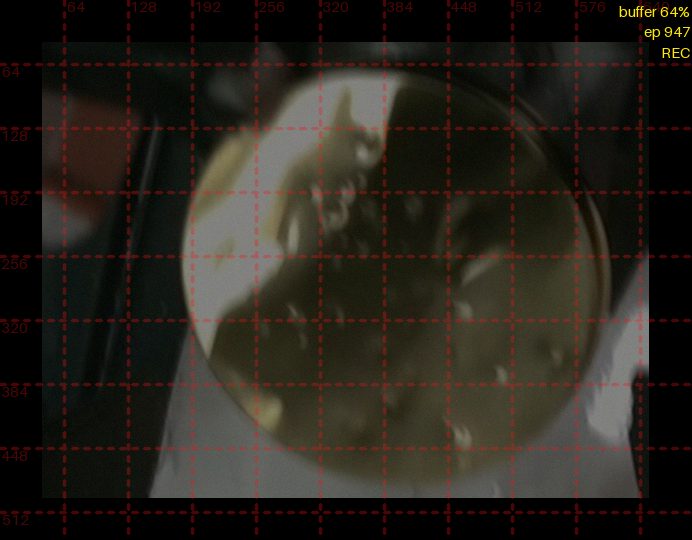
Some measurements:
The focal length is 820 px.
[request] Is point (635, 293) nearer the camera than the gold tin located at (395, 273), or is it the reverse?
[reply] gold tin located at (395, 273)
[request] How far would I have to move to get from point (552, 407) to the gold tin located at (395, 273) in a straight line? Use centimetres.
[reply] 3.8
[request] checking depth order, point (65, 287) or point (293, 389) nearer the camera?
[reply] point (293, 389)
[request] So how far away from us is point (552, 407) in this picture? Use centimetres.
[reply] 14.7
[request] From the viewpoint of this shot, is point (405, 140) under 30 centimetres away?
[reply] yep
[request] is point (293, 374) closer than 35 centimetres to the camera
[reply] yep
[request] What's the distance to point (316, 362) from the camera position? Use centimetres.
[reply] 15.9
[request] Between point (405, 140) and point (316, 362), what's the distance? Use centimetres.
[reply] 4.6
